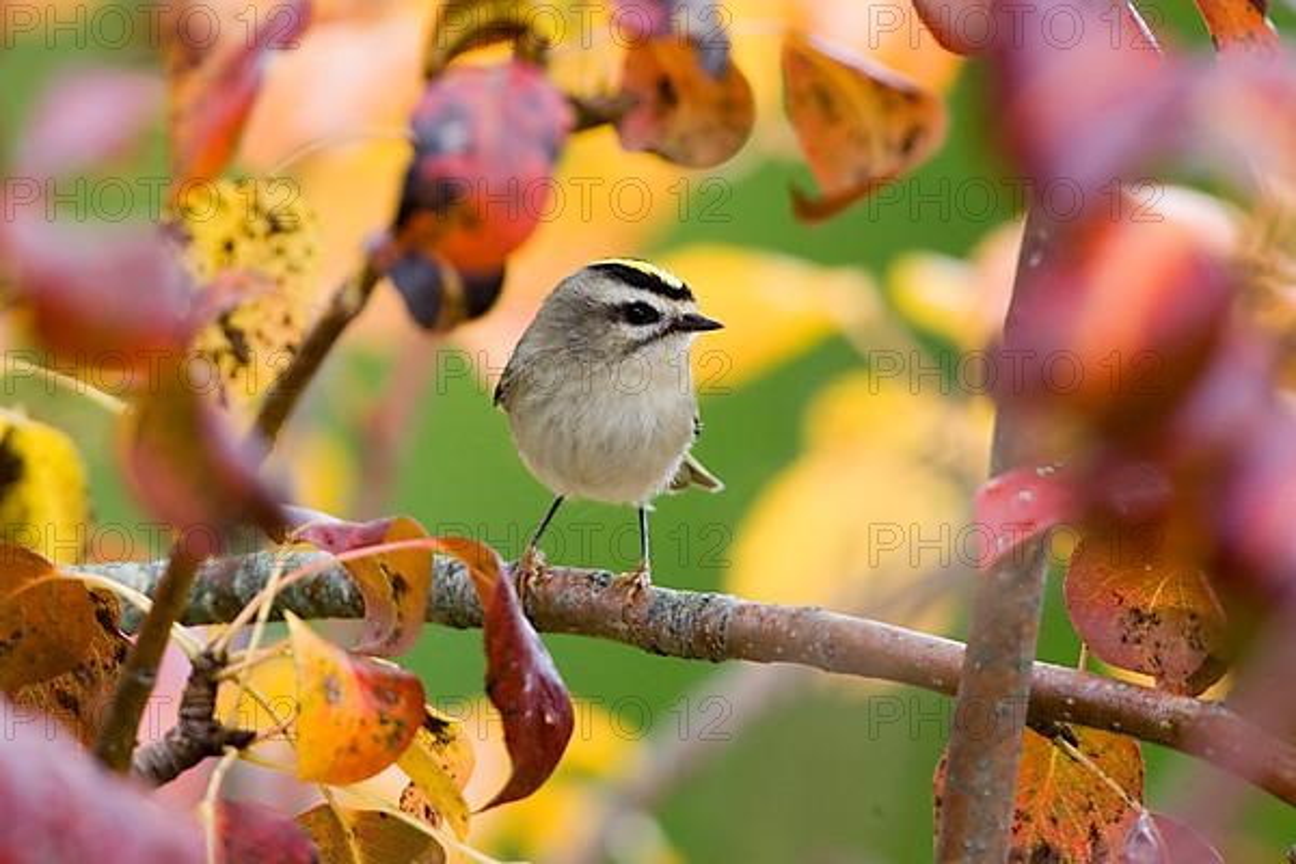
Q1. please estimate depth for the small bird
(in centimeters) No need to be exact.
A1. 65

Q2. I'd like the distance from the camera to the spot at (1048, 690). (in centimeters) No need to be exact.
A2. 38

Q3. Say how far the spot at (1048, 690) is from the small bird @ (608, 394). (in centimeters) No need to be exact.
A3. 28

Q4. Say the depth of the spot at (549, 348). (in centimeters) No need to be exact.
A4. 68

